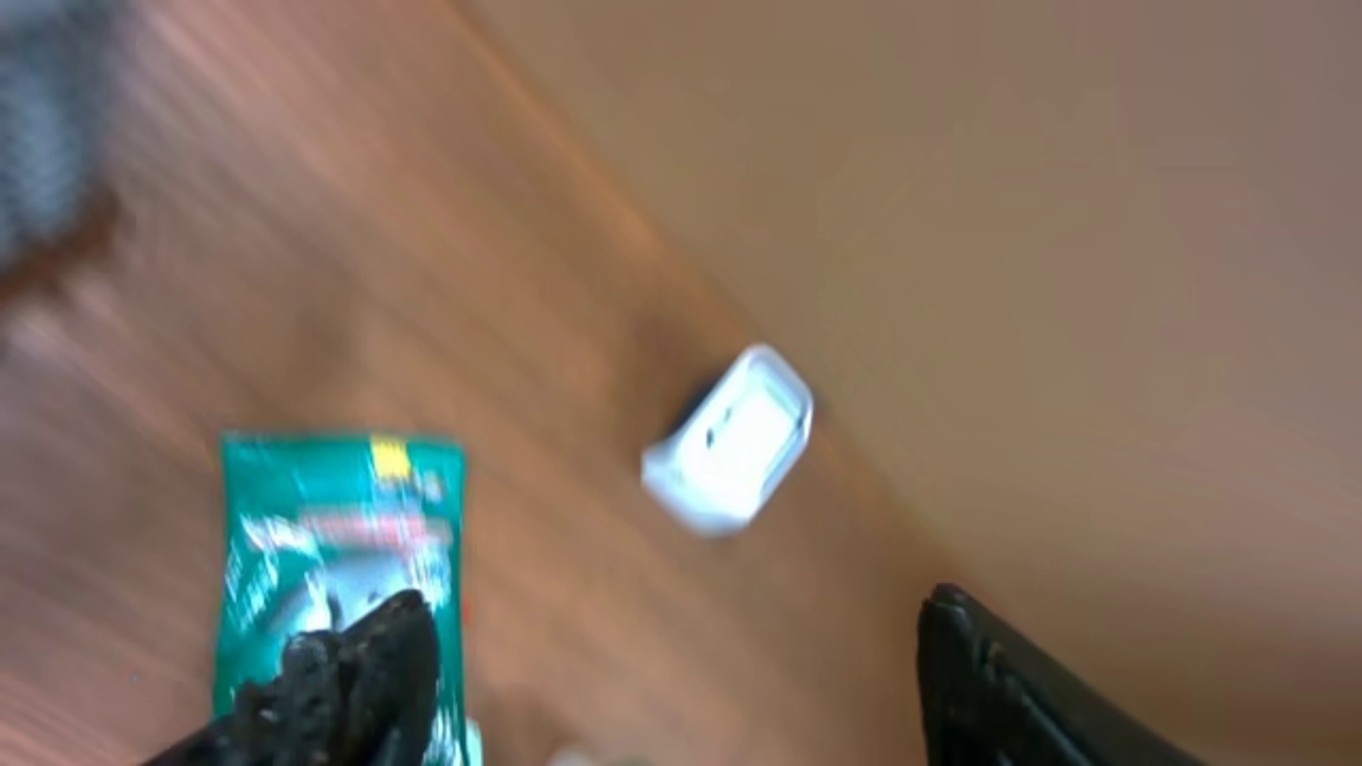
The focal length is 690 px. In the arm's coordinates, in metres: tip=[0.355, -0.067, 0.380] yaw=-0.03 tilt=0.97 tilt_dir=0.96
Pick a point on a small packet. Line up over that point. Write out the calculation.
Small packet: pixel (343, 501)
Where the gripper would land: (257, 600)
Gap right in the image ≈ 0.035 m
Gap up in the image ≈ 0.057 m
Image right, in the arm's axes = (cos(yaw), sin(yaw)) = (cos(-0.03), sin(-0.03)) = (1.000, -0.030)
Image up, in the arm's axes = (-sin(yaw), cos(yaw)) = (0.030, 1.000)
Move = gap right × image right + gap up × image up = 0.035 × (1.000, -0.030) + 0.057 × (0.030, 1.000) = (0.037, 0.056) m
Goal = tip + move = (0.355, -0.067) + (0.037, 0.056) = (0.392, -0.011) m
Distance to move = √(0.037² + 0.056²) = 0.067 m
Lined up before the move (within 0.02 m)? 0.067 ≥ 0.02, so no
